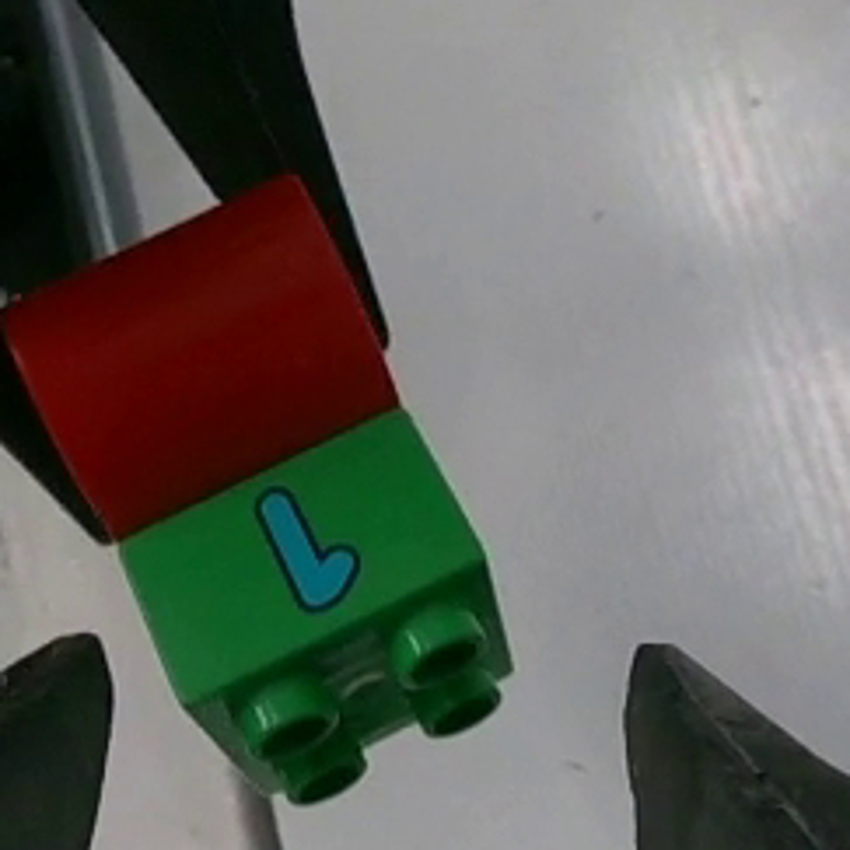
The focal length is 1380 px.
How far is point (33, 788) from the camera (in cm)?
11.9
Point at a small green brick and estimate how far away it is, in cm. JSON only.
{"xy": [320, 599], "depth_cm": 12.8}
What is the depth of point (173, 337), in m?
0.130
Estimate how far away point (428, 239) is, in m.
0.410
